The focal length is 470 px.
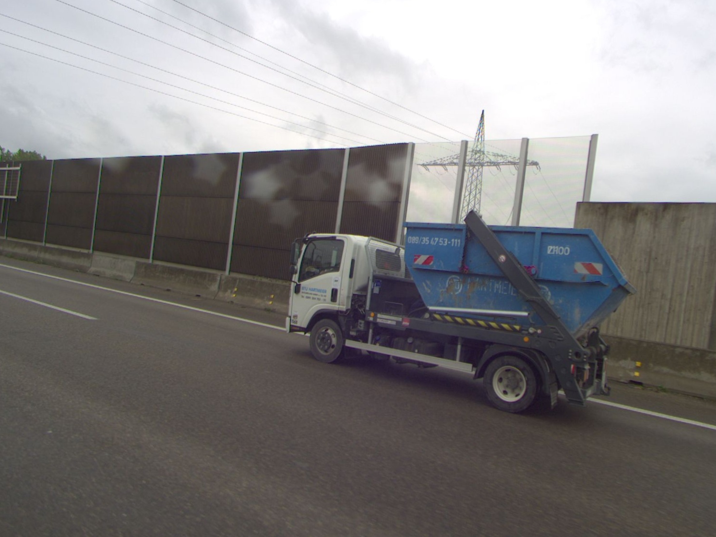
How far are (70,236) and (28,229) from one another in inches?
225

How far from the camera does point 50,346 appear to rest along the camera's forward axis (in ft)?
22.3

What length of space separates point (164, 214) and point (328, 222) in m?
10.7

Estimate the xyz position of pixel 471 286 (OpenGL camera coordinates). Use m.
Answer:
(1.70, -0.26, -6.96)

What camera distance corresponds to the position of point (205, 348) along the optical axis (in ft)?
26.9

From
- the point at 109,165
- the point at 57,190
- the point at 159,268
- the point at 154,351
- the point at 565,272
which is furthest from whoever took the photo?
the point at 57,190

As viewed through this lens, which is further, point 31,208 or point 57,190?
point 31,208

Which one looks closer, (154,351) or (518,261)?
(518,261)

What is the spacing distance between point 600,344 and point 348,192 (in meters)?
13.4

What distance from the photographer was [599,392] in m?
5.94

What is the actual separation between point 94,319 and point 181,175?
52.5ft

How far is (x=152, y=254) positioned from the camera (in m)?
25.5

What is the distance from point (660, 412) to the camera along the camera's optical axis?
741cm

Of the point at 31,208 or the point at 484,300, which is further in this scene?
the point at 31,208

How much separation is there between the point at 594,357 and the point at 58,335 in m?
7.81

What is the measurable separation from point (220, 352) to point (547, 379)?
513 centimetres

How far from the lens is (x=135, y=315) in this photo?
1100cm

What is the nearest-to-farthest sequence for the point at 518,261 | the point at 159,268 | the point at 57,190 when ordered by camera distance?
the point at 518,261 < the point at 159,268 < the point at 57,190

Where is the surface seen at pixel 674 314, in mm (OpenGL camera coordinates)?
(7687, -1070, -10887)

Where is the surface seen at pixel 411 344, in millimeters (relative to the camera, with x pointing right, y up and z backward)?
(847, -1140, -7320)

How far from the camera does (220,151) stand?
22.8 m

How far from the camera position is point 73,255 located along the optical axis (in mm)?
26613

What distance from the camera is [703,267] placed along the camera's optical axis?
1060cm
